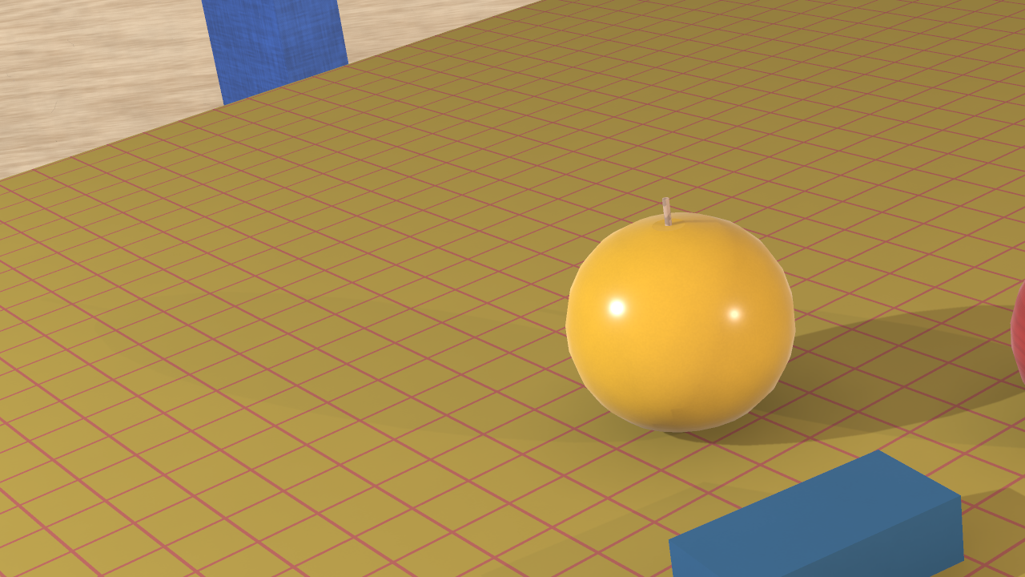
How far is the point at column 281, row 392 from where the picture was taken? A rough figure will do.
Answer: 748 mm
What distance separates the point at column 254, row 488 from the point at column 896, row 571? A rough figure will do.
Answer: 248 mm
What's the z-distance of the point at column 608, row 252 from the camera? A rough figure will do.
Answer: 646 mm
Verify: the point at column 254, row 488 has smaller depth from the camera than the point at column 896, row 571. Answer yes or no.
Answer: No
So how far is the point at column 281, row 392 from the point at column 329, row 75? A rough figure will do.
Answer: 472 mm
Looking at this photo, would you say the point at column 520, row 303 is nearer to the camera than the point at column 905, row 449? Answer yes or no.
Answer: No
